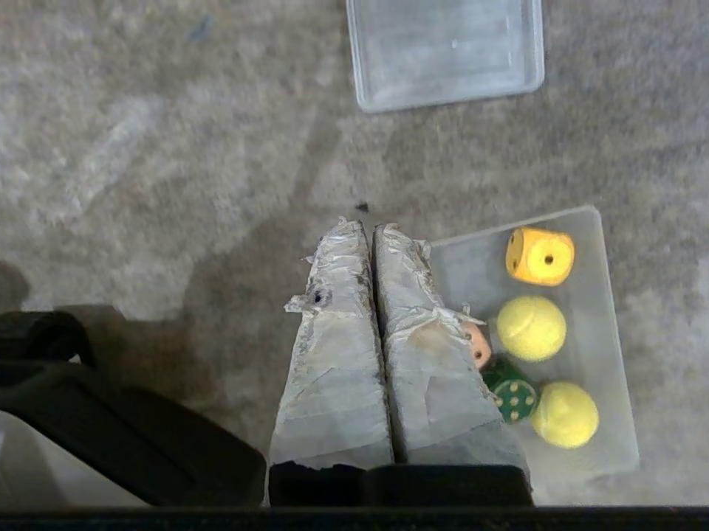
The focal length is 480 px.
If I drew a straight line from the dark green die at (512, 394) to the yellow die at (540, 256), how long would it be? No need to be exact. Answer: roughly 0.14 m
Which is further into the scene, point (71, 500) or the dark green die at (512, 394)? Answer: the dark green die at (512, 394)
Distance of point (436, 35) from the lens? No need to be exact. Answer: roughly 0.48 m
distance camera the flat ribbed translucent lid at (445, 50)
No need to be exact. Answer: roughly 0.48 m
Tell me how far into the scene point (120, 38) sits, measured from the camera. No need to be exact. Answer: roughly 0.48 m
